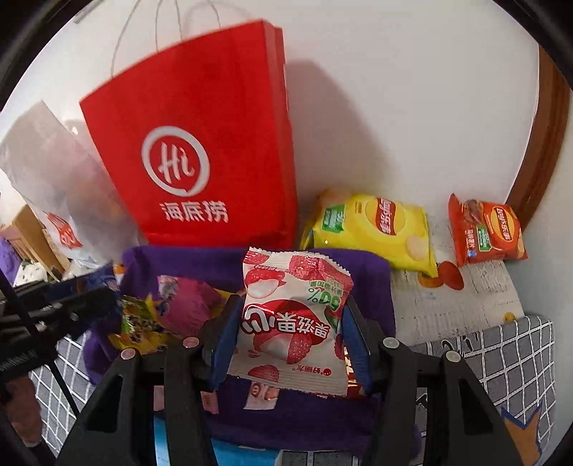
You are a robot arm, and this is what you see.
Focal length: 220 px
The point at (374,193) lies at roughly 33.3 centimeters from the camera.
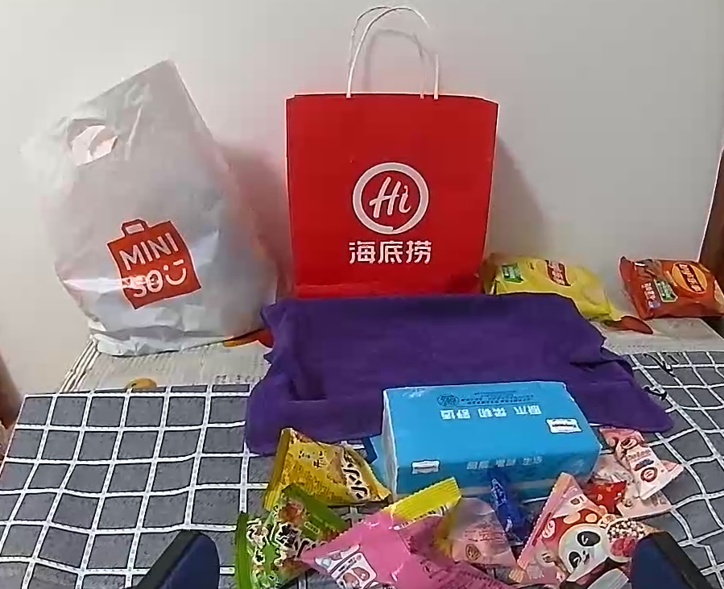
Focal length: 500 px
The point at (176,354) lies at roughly 55.7 centimeters from the camera.
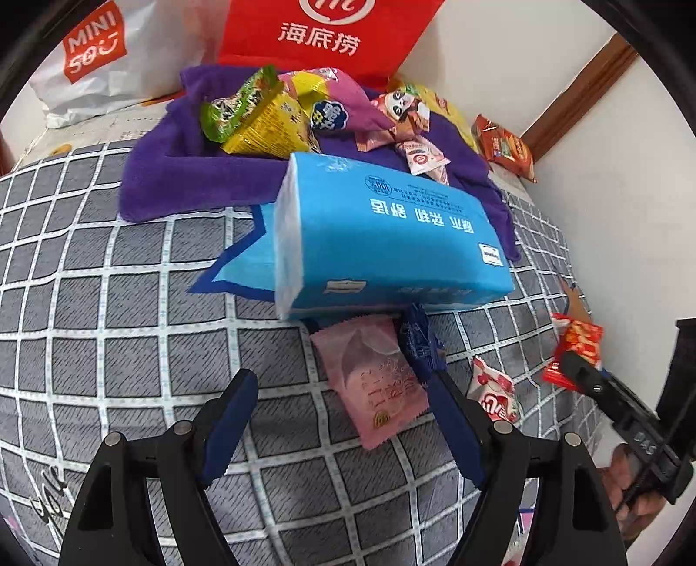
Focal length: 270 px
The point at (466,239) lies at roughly 15.4 centimeters from the camera.
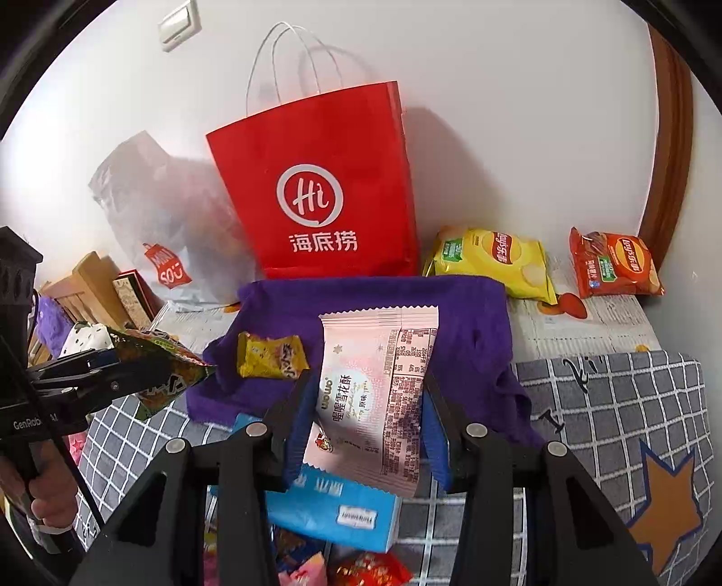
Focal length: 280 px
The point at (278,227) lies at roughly 34.7 centimeters from the camera.
